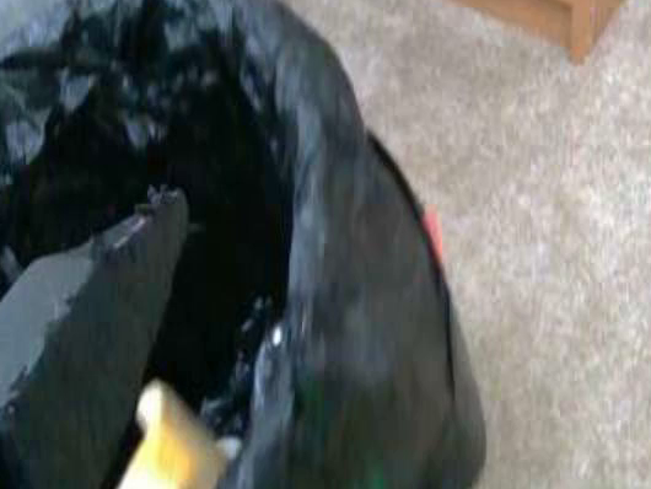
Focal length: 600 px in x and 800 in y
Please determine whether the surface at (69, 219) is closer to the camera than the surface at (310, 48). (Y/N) N.
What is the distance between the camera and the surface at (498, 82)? 0.624 m.
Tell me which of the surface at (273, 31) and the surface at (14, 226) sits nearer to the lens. The surface at (273, 31).
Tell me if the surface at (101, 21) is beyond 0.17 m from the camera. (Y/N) Y.
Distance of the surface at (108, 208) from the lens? 0.376 m.
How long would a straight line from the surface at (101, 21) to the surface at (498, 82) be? 0.427 m.
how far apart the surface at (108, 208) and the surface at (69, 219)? 0.022 m.
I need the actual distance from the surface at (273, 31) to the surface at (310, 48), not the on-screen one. 0.020 m.
